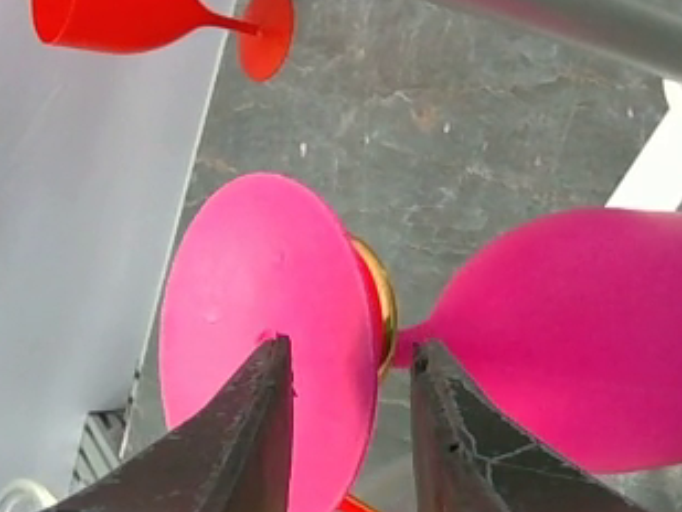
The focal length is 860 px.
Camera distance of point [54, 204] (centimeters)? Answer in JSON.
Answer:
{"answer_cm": 78.0}
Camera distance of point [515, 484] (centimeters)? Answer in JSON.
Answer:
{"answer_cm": 8.6}
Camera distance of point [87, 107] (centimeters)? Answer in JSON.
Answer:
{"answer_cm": 75.6}
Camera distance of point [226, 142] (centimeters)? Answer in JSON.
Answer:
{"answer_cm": 70.6}
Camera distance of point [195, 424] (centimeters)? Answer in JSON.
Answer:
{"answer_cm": 10.5}
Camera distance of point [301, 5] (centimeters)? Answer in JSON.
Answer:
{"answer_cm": 62.8}
